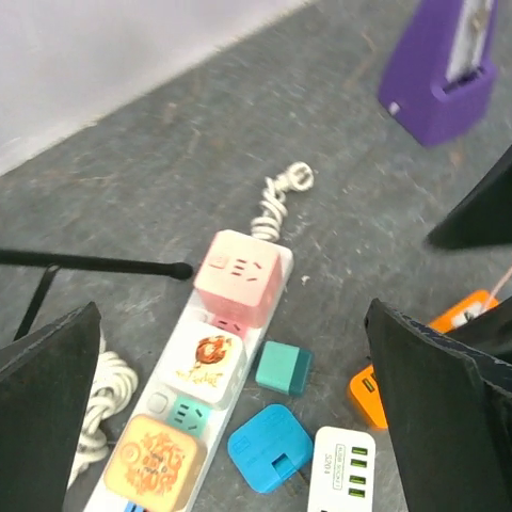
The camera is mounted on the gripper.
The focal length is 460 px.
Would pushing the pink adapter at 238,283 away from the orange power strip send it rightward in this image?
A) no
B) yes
A) no
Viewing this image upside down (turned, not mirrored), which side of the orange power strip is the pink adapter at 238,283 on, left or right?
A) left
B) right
B) right
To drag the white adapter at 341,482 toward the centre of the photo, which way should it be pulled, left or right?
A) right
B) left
B) left
